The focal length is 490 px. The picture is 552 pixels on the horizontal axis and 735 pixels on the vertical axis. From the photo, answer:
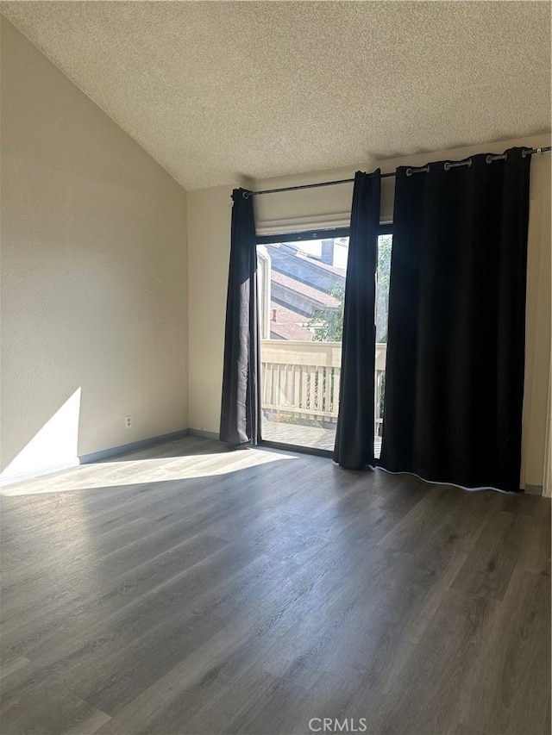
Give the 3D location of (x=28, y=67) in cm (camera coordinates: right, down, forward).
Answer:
(-173, -210, 345)

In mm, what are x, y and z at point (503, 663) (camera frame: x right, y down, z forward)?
(792, 1034, 1716)

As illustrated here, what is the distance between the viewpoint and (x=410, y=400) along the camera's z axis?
3.75 metres

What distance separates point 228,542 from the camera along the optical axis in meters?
2.65

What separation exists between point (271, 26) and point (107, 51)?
4.10 ft

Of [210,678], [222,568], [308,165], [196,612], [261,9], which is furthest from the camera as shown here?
[308,165]

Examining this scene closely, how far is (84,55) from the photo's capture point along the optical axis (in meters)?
3.49

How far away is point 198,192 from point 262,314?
1.36 m

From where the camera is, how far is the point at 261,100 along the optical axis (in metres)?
3.54

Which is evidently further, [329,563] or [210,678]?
[329,563]

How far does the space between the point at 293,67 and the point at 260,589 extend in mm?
3107

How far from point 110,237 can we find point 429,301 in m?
2.66

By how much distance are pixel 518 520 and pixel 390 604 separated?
1.33 meters

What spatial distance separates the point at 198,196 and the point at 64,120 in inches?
56.2

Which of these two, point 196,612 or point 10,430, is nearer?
point 196,612

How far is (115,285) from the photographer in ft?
13.9

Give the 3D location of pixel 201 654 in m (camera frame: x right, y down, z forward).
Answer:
(-0.27, 1.02, 1.76)

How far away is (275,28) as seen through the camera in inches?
116

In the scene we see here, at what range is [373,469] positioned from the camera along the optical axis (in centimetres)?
395

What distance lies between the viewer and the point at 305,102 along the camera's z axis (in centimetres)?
346

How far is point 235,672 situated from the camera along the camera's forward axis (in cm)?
167

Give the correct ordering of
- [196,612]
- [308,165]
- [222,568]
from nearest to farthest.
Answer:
[196,612], [222,568], [308,165]

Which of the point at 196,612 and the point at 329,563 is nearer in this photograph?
the point at 196,612
